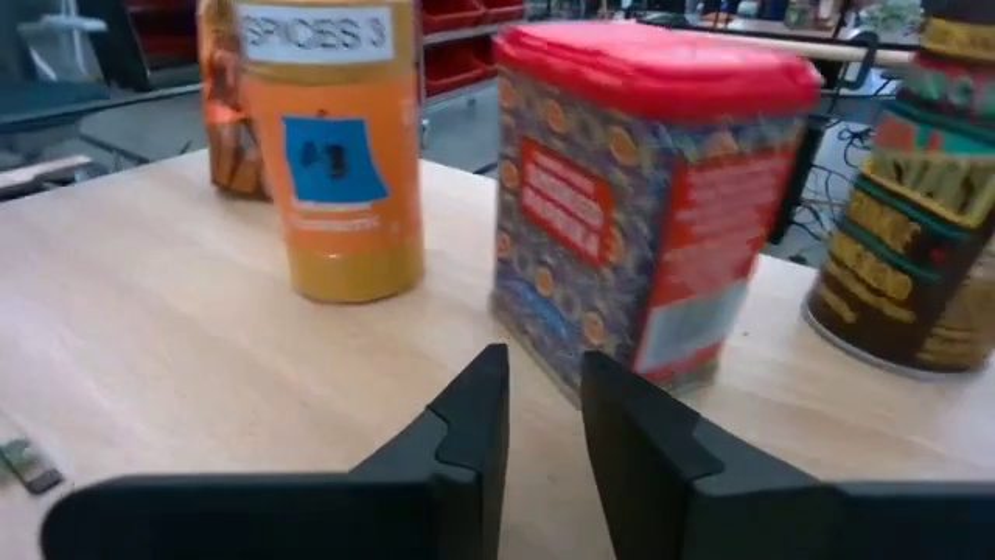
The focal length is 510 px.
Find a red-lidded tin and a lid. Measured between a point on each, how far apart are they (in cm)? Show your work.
Red-lidded tin: pixel (655, 114), depth ≈ 8.5 cm
Lid: pixel (664, 75), depth ≈ 8.3 cm
Gap in the image plane ≈ 0.6 cm
Depth gap = 8.5 - 8.3 = 0.2 cm
Straight-line distance = √(gap in the image plane² + depth gap²) = √(0.6² + 0.2²) = 0.6 cm
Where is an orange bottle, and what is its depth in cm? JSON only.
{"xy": [330, 77], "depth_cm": 12.4}
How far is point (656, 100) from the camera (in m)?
0.08
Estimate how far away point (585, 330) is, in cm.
11.8
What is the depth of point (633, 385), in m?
0.09
